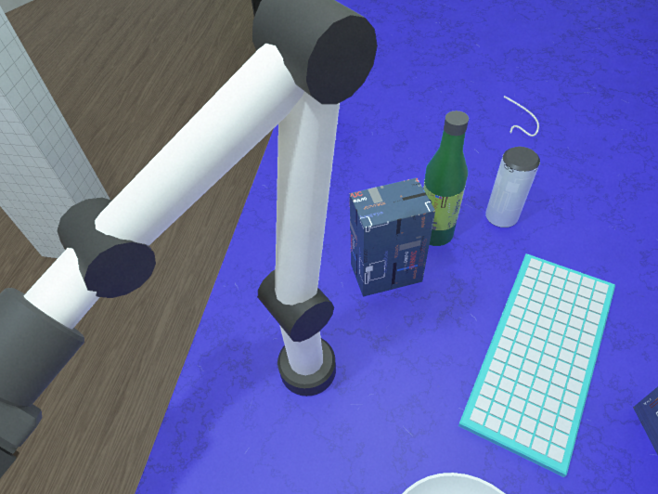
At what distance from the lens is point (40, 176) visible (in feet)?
5.102

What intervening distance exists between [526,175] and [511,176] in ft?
0.067

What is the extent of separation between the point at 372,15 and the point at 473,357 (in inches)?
37.43

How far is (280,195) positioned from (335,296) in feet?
1.198

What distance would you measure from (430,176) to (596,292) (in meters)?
0.295

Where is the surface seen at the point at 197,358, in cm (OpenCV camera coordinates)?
(-19.1, 16.2, 71.6)

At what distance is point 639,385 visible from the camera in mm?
665

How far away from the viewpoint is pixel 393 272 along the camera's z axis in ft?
2.423

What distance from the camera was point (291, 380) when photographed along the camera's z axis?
653mm

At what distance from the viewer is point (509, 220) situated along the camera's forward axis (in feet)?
2.696

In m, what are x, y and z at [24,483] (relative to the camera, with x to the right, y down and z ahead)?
(-0.892, 0.692, 1.428)

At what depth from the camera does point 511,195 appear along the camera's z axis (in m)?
0.777

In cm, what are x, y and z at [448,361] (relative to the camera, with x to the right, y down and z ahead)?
(16.6, 15.9, 69.7)

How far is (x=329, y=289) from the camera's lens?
2.561ft

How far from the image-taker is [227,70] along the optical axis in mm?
2703

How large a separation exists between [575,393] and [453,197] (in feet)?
1.004

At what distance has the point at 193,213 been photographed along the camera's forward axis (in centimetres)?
206.5
